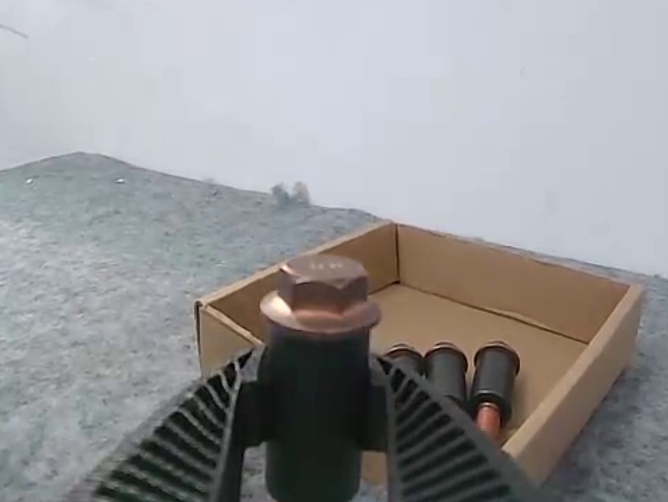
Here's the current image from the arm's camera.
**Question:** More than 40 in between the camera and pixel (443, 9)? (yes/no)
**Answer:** no

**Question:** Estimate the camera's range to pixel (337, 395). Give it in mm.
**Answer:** 115 mm

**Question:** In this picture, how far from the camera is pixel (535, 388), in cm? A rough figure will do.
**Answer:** 28 cm

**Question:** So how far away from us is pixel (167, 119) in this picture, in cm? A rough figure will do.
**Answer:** 59 cm

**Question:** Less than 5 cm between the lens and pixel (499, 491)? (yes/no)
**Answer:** no

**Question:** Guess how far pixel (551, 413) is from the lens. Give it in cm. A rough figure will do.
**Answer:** 21 cm

